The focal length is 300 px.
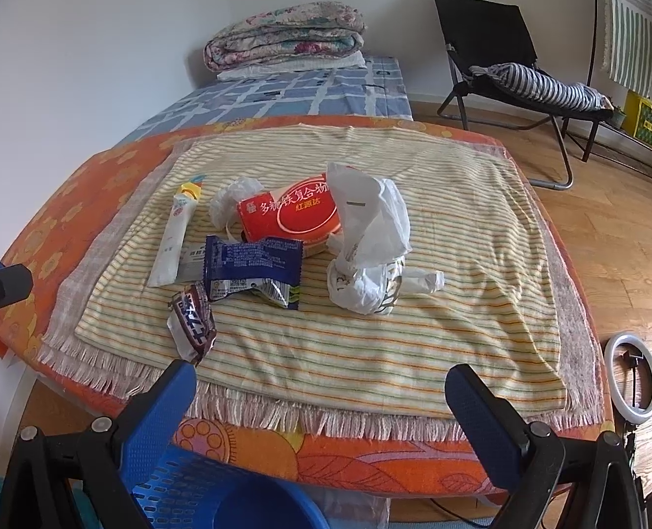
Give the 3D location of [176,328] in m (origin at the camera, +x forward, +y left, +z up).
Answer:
(0.250, 0.138, -0.059)

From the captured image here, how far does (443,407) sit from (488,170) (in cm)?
38.7

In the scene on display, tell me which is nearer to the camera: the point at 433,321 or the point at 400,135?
the point at 433,321

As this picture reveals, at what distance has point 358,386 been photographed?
218 millimetres

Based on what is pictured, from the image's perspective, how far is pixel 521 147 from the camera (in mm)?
1194

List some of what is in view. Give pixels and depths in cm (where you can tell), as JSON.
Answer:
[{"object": "ring light", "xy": [634, 385]}, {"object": "red box", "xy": [291, 216], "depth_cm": 30.4}]

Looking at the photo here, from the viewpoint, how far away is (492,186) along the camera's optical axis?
0.392 meters

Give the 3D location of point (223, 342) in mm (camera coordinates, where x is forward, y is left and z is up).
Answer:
(250, 90, -69)

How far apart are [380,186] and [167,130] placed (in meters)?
0.874

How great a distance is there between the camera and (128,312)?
0.274 m

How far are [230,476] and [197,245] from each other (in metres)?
0.352

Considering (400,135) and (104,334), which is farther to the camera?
(400,135)

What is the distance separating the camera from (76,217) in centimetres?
46.2

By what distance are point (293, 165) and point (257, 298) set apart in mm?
244

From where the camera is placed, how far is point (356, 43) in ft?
3.446

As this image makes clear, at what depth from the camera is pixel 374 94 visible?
2.584 ft

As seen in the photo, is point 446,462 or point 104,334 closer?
point 446,462

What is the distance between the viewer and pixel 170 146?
0.603 meters
